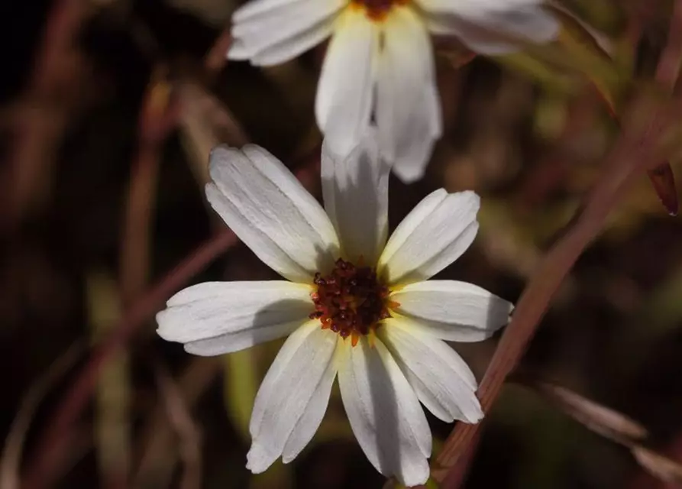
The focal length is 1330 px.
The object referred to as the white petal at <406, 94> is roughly 0.6 in long.
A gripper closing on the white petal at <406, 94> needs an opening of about 0.2 in.
